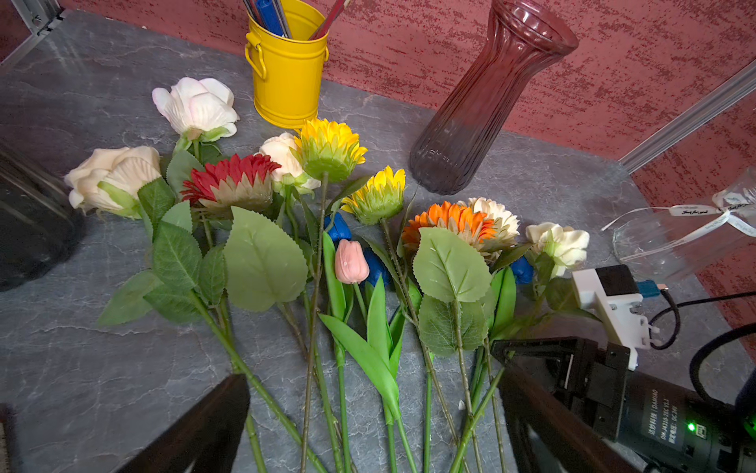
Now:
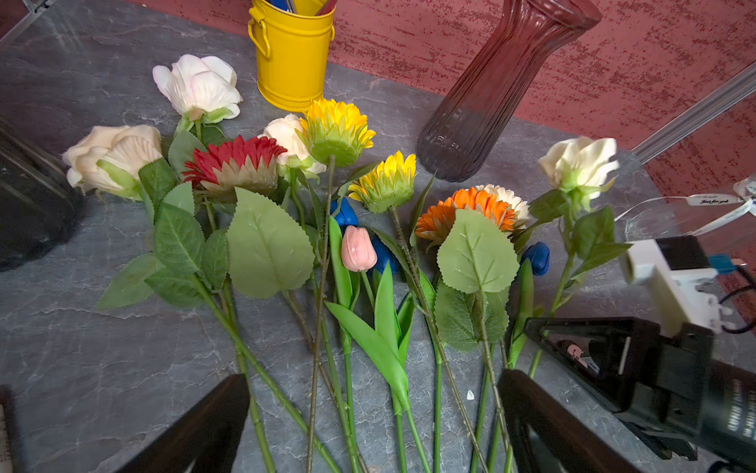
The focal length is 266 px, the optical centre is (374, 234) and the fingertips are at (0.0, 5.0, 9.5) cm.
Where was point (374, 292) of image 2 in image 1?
[366, 304]
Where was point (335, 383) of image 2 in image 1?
[329, 395]
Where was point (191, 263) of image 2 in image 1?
[188, 279]
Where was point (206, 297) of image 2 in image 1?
[203, 312]
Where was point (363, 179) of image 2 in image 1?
[354, 193]
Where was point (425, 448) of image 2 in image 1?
[417, 458]
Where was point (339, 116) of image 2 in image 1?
[331, 135]
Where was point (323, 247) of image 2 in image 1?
[317, 262]
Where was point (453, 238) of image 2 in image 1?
[424, 252]
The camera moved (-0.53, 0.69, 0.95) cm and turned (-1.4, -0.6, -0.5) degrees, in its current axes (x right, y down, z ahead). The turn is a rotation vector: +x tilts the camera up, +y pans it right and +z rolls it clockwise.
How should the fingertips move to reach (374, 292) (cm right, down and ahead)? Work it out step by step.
Match in image 1: (366, 304)
Lens distortion: small
Without the rotation = (366, 304) rotated by (1.4, 0.6, 0.5) degrees = (368, 297)
Disparity in x = 368 - 374 = -6 px, too small to triangulate
Estimated depth: about 27.4 cm
Right of the camera: about -0.1 cm
Down from the camera: about 5.6 cm
From the fingertips = (right, down, depth) - fingertips = (-0.1, 5.6, 27.4) - (0.0, 5.0, 9.5) = (-0.1, 0.6, 17.9) cm
Is that point where the fingertips would close? no
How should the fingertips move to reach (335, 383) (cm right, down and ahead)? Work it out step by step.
Match in image 1: (329, 395)
Lens distortion: small
Without the rotation = (329, 395) rotated by (1.4, 0.6, 0.5) degrees = (331, 386)
Disparity in x = 331 - 335 = -4 px, too small to triangulate
Estimated depth: about 22.4 cm
Right of the camera: about -3.3 cm
Down from the camera: about 11.7 cm
From the fingertips = (right, down, depth) - fingertips = (-3.3, 11.7, 22.4) - (0.0, 5.0, 9.5) = (-3.3, 6.7, 12.9) cm
Is that point where the fingertips would close? no
